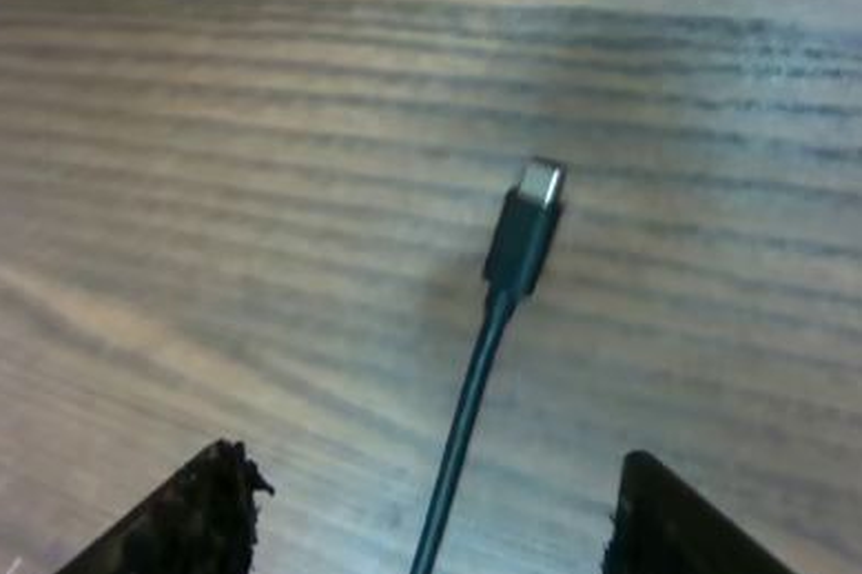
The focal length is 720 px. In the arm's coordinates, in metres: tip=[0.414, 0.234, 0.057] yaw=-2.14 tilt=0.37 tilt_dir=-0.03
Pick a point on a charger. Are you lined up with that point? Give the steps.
Charger: at (495, 306)
Spot straight below the gripper: (501, 350)
Offset right in the picture: about -0.001 m
Offset up in the picture: about 0.010 m
Picture right, in the arm's axes = (cos(yaw), sin(yaw)) = (cos(-2.14), sin(-2.14)) = (-0.539, -0.842)
Picture up, in the arm's axes = (-sin(yaw), cos(yaw)) = (0.842, -0.539)
Move = offset right * picture right + offset up * picture up = -0.001 * (-0.539, -0.842) + 0.010 * (0.842, -0.539) = (0.009, -0.005) m
Goal = tip + move = (0.414, 0.234) + (0.009, -0.005) = (0.423, 0.229) m
Length of the move = sqrt(0.009^2 + (-0.005)^2) = 0.010 m
Lined up (within 0.02 m)? 0.010 < 0.02, so yes
